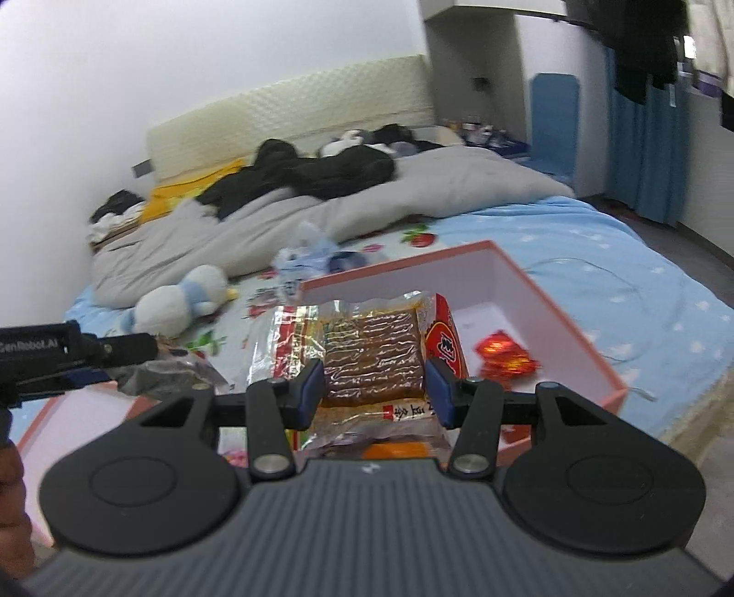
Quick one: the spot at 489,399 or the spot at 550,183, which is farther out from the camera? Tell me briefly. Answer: the spot at 550,183
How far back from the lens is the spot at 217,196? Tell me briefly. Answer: The depth is 119.7 centimeters.
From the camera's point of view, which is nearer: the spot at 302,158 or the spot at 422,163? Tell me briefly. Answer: The spot at 422,163 sits closer.
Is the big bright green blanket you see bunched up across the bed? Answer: There is a big blanket bunched up across the bed, but it is grey, not bright green.
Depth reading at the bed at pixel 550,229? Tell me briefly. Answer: I'd say 73.2 centimeters.
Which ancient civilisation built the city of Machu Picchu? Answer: Machu Picchu was built by the Inca in the fifteenth century.
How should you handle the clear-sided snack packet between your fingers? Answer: Grip gently to avoid crushing it.
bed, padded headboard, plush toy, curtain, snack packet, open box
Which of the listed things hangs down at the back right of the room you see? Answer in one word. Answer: Curtain
